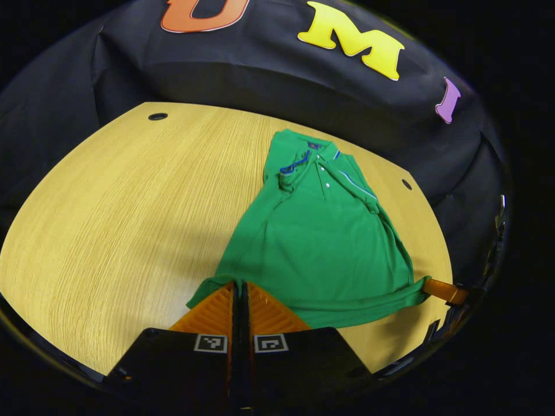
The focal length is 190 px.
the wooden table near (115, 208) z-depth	171 millimetres
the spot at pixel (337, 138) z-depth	545 millimetres
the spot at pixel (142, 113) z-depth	338 millimetres
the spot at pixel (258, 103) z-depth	469 millimetres
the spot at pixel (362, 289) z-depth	211 millimetres
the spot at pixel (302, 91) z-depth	432 millimetres
